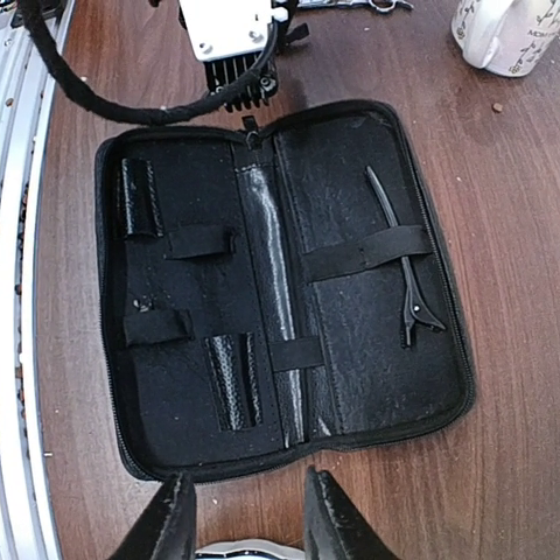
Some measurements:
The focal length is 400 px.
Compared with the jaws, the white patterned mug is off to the right.
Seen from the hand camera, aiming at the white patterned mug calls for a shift up.
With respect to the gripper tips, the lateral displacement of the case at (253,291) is 0.4 centimeters right.
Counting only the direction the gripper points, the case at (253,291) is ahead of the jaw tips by 15.0 centimeters.
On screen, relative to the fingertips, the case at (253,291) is higher.
